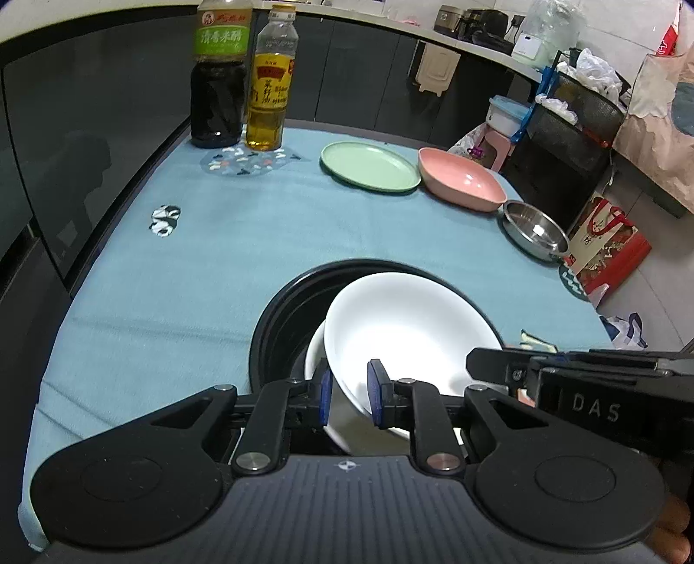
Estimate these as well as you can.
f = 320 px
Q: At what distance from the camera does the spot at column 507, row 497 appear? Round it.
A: 5 centimetres.
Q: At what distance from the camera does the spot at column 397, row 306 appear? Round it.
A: 19 centimetres.
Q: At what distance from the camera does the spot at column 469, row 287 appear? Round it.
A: 32 centimetres.
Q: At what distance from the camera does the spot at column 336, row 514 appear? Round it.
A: 5 centimetres.
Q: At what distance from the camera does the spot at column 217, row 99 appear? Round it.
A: 36 centimetres.
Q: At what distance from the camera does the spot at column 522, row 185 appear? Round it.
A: 111 centimetres.
